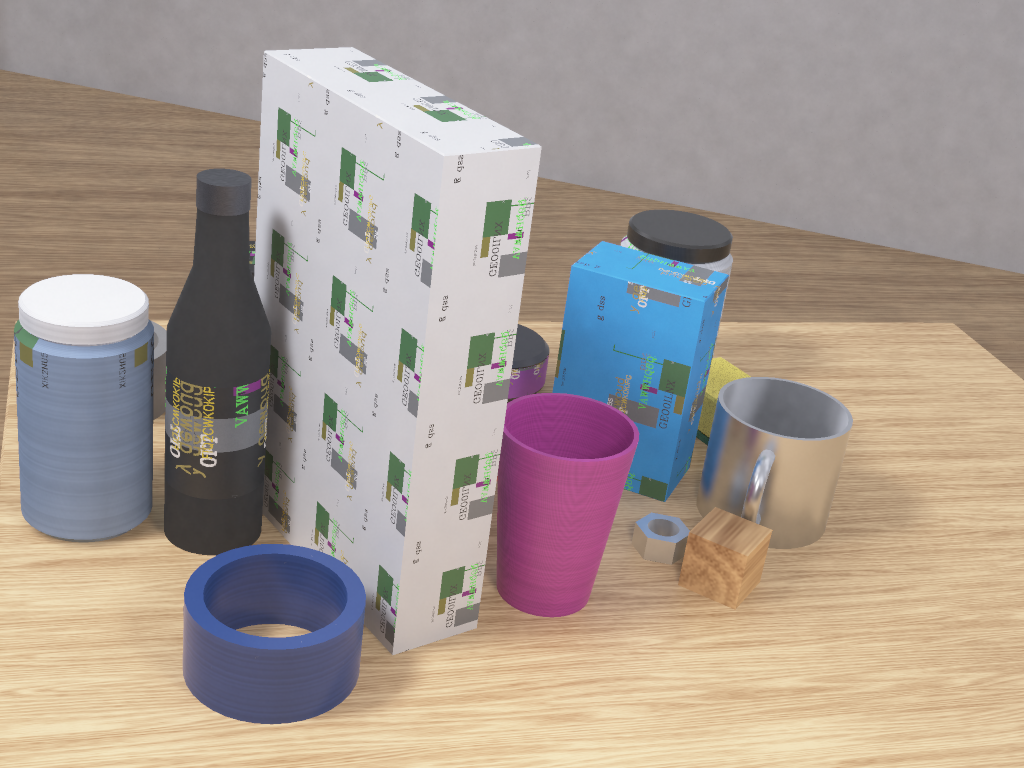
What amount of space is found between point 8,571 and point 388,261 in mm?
303

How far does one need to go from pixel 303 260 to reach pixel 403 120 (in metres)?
0.129

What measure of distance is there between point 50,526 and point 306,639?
0.710ft

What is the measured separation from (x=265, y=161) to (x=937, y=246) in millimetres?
2937

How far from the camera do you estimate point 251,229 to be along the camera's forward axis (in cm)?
310.2

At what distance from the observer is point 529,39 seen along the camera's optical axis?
11.611 feet

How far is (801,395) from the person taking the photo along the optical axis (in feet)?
3.226

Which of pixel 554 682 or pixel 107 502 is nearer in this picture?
pixel 554 682

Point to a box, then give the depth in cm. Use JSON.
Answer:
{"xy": [643, 351], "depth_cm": 94.2}

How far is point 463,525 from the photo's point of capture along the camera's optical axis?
0.778 metres

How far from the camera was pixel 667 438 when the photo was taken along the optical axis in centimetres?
95.9

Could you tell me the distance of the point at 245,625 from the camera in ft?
2.616

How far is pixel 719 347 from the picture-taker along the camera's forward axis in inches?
48.39

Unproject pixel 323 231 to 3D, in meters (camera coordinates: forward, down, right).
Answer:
(0.771, -0.084, -0.103)

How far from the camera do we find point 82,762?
687 millimetres

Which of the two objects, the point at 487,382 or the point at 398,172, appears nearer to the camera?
the point at 398,172

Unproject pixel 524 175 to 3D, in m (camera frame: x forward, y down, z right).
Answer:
(0.694, -0.103, 0.006)

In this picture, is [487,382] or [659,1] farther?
[659,1]
